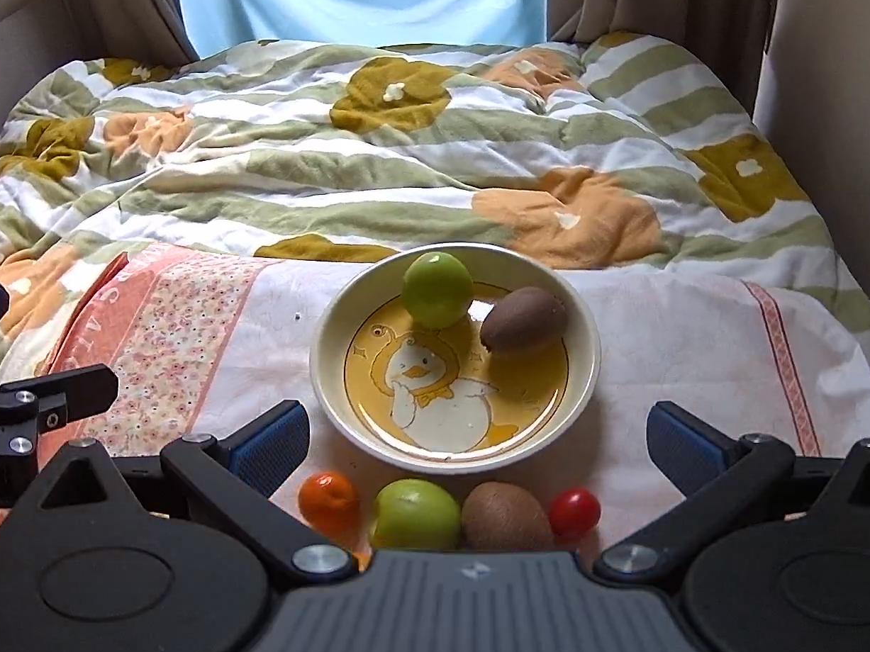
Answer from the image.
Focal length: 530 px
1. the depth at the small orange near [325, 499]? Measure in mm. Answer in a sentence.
In this image, the depth of the small orange near [325, 499] is roughly 283 millimetres.
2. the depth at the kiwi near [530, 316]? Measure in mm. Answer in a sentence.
In this image, the depth of the kiwi near [530, 316] is roughly 366 millimetres.
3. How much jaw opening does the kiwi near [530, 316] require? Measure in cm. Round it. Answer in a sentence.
Edge to edge, the kiwi near [530, 316] spans 4 centimetres.
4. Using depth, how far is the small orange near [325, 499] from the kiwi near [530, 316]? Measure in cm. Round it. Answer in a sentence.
The 3D distance between the small orange near [325, 499] and the kiwi near [530, 316] comes to 18 centimetres.
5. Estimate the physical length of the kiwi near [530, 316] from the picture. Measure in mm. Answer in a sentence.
The estimated length of the kiwi near [530, 316] is 62 millimetres.
